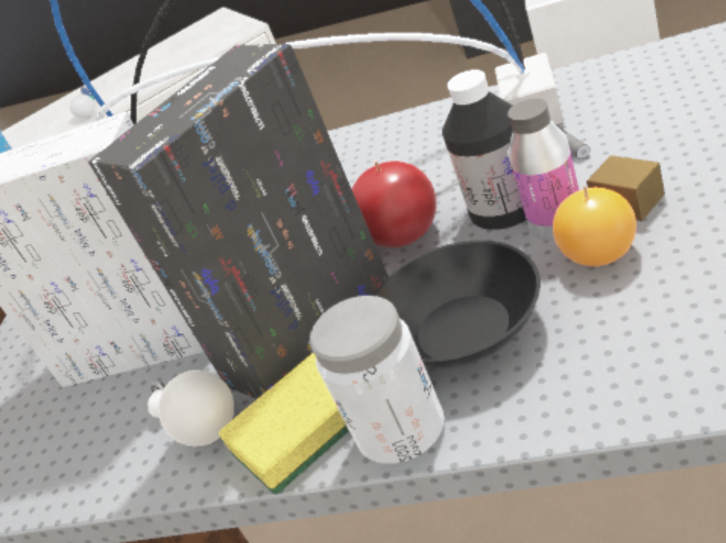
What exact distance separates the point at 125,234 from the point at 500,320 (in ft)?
0.97

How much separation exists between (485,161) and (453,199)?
104mm

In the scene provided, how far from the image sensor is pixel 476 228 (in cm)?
76.3

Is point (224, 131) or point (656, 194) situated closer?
point (224, 131)

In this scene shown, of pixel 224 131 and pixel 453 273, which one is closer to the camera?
pixel 224 131

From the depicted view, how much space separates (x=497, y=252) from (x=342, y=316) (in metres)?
0.17

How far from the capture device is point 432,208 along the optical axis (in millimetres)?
751

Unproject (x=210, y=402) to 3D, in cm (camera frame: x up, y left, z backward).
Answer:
(-9.6, 11.1, -63.4)

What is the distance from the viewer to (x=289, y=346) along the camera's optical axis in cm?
67.1

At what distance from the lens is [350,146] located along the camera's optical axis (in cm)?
95.7

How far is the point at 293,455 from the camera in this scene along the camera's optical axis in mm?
599

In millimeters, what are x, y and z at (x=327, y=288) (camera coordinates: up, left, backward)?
(-14, 28, -692)

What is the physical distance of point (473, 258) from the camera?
0.69m

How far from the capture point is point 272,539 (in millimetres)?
1725

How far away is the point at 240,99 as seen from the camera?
594mm

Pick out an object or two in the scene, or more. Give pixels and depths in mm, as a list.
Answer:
- jar (377,379): 536 mm
- box (243,213): 613 mm
- bottle (539,164): 670 mm

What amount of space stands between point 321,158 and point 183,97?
11.5cm
